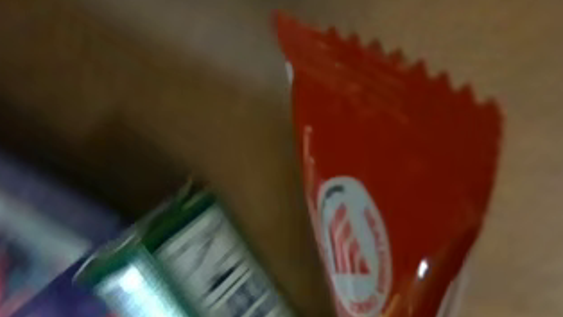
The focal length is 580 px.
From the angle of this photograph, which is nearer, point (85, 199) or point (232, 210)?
point (232, 210)

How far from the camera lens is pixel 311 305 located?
0.567ft

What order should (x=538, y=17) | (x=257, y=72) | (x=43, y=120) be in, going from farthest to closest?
(x=43, y=120)
(x=257, y=72)
(x=538, y=17)

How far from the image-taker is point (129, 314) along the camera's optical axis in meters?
0.152

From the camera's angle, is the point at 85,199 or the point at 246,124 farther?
the point at 85,199

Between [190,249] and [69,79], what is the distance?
2.56 inches

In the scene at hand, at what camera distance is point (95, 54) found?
17.4 centimetres

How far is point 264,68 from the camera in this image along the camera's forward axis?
15.1cm

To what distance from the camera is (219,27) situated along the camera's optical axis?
5.99 inches

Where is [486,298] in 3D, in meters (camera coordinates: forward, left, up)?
(0.145, -0.054, -0.037)

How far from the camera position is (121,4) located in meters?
0.164

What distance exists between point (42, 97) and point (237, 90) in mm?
68

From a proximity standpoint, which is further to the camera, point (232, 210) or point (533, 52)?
point (232, 210)

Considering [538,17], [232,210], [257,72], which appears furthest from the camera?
[232,210]

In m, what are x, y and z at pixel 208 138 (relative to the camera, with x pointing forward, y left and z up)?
(0.167, 0.019, 0.005)

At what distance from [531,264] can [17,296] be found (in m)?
0.125

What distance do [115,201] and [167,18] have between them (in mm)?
65

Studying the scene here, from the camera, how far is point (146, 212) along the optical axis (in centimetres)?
19.0

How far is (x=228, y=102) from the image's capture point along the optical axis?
6.29 inches

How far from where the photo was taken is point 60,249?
6.03 inches

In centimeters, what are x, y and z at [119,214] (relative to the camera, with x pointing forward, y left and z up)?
(19.6, 5.0, -1.8)
